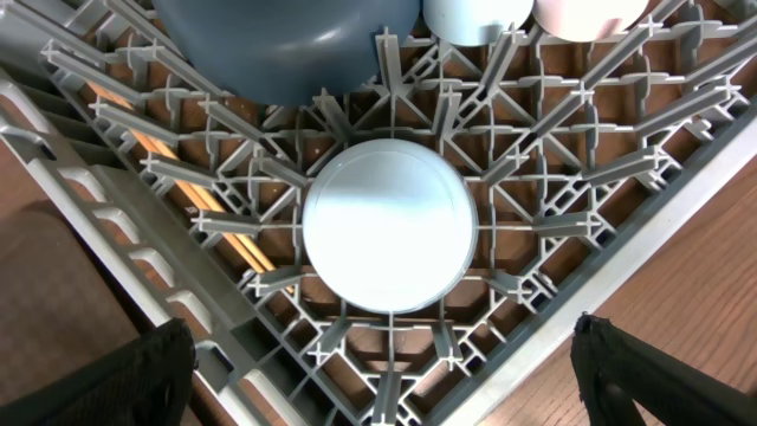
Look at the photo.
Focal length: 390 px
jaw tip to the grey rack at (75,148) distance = 31 cm
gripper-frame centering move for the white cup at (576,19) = 13 cm to the right, then 8 cm up
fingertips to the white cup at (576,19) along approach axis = 21 cm
